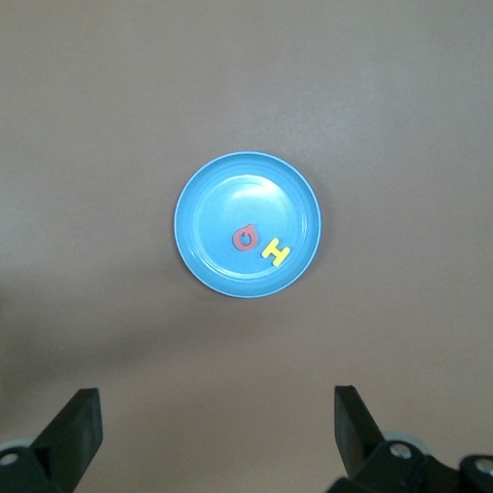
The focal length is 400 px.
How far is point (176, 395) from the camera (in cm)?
59.6
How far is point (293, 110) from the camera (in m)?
0.536
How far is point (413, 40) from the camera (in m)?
0.523
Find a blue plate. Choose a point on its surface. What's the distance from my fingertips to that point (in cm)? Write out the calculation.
Where the fingertips would meet: pixel (218, 392), depth: about 16.4 cm
Blue plate: pixel (248, 211), depth: about 54.9 cm
Ahead = object depth - fingertip depth = 54.9 - 16.4 = 38.5 cm
Right of the fingertips: about 1.5 cm
Down from the fingertips: about -11.1 cm
Distance = sqrt(ahead^2 + right^2 + down^2) = sqrt(38.5^2 + 1.5^2 + (-11.1)^2) = 40.1 cm
